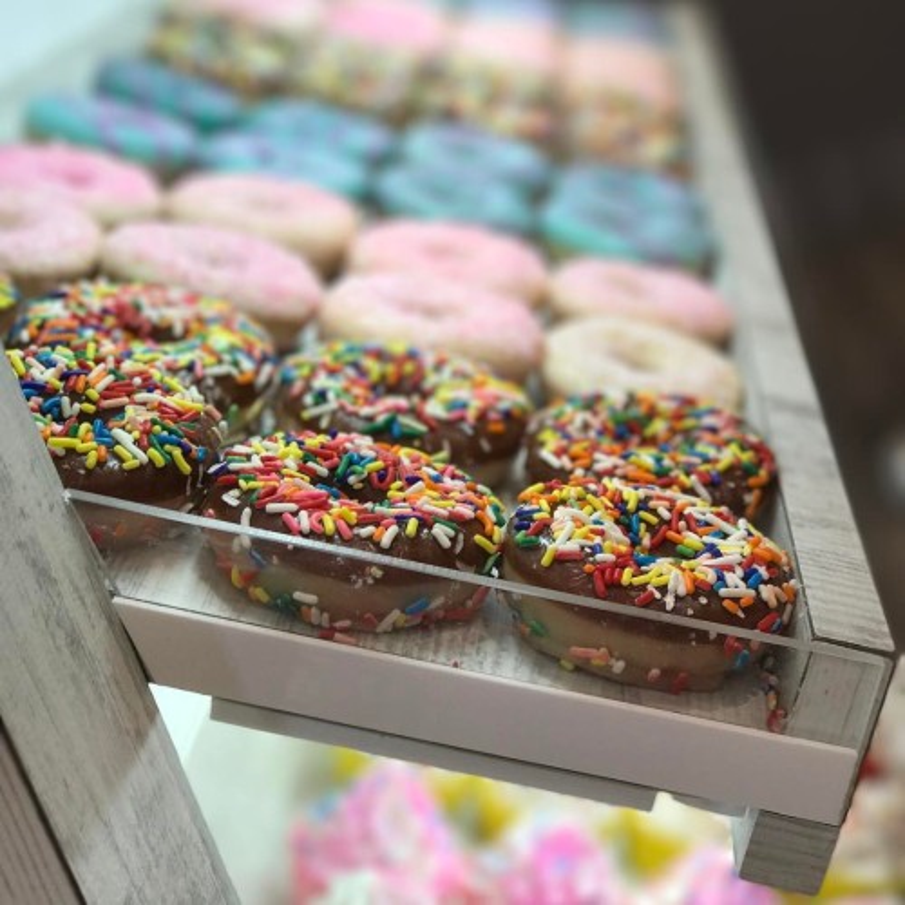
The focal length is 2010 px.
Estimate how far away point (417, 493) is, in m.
0.627
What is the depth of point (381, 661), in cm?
60.2
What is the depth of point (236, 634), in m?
0.602
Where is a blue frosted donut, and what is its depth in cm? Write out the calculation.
Pixel: (628, 218)
Edges: (547, 203), (712, 234)
Apparent size = √((712 − 547)² + (234 − 203)²) = 168 px
Real size ≈ 8.1 cm
Depth = focal length × real size / apparent size = 2010 × 8.1 / 168 = 96.9 cm
